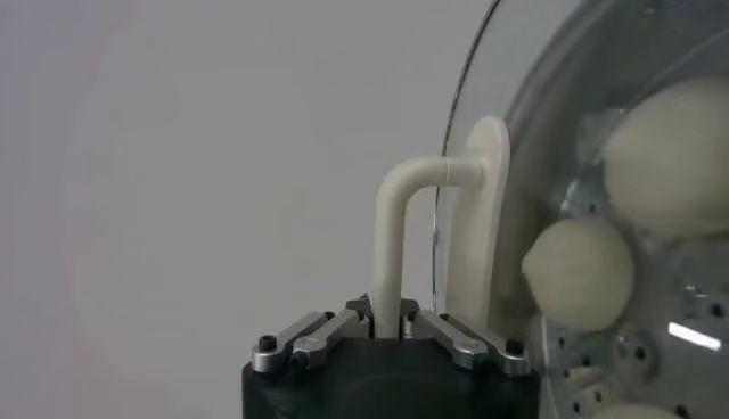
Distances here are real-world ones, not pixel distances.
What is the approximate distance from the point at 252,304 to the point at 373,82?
1.096ft

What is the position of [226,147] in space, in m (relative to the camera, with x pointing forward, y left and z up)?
(0.483, 0.179, 0.088)

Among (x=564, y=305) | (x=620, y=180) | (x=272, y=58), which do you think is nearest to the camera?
(x=620, y=180)

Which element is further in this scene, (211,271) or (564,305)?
(211,271)

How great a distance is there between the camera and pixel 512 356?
14.8 cm

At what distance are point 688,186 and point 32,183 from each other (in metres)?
0.657

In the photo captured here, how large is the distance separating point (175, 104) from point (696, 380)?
562 millimetres

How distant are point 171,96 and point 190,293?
0.259m

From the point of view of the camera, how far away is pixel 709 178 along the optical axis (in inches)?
6.63

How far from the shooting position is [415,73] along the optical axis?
18.67 inches

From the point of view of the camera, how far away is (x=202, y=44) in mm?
466

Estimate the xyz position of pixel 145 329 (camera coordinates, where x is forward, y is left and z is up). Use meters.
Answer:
(0.513, 0.302, -0.156)

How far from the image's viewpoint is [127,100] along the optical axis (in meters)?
0.472

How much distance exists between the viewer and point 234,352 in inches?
20.47

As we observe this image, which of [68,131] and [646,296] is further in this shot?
[68,131]

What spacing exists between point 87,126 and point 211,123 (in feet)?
0.517

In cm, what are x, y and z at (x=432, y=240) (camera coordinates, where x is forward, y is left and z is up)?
(50.3, -9.0, -3.3)

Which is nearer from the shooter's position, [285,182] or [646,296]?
[646,296]

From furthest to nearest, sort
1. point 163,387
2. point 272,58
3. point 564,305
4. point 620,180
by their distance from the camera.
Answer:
point 163,387, point 272,58, point 564,305, point 620,180

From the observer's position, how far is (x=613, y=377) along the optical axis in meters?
0.261

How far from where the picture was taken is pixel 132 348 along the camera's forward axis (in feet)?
1.693

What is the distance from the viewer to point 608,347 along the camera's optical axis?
0.261 m

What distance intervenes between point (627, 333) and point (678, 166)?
115 millimetres
